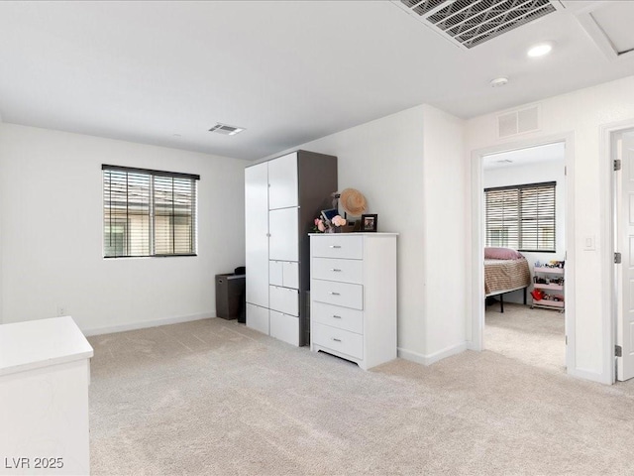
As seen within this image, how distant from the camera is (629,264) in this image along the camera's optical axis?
9.80 feet

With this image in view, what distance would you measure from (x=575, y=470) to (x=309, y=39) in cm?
279

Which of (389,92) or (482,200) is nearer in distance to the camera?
(389,92)

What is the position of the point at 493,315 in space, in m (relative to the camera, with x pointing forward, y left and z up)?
(5.40, -2.63, -1.16)

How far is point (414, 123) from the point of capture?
3.48 meters

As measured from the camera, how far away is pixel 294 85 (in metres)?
3.00

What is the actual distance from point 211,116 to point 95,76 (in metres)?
1.13

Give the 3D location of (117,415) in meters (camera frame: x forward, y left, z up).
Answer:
(2.42, 1.33, -1.18)

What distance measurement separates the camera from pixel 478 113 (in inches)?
144

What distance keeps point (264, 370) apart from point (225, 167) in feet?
11.3

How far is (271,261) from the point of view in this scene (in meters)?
4.42

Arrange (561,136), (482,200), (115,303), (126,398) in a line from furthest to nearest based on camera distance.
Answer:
1. (115,303)
2. (482,200)
3. (561,136)
4. (126,398)

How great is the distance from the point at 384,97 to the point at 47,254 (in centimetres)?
407

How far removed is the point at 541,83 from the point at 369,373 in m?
2.79

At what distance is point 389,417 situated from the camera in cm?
235

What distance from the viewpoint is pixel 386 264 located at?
348 cm

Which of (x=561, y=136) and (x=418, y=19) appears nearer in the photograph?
(x=418, y=19)

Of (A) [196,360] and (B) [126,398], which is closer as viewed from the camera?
(B) [126,398]

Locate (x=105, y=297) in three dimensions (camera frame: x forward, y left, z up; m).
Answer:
(4.53, 2.64, -0.74)

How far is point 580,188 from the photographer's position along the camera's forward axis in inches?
120

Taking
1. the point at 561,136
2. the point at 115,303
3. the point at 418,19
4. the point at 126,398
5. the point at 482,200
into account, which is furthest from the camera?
the point at 115,303

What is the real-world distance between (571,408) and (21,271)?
5282mm

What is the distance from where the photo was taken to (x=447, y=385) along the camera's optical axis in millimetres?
2869
